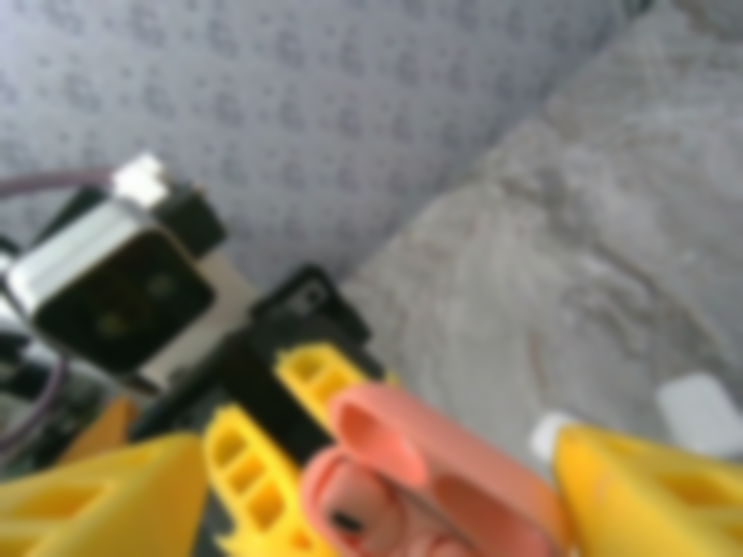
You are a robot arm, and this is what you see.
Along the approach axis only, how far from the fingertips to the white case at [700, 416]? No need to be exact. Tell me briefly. 170 millimeters forward.
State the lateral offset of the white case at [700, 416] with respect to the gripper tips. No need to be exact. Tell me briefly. Probably 226 millimeters to the right.
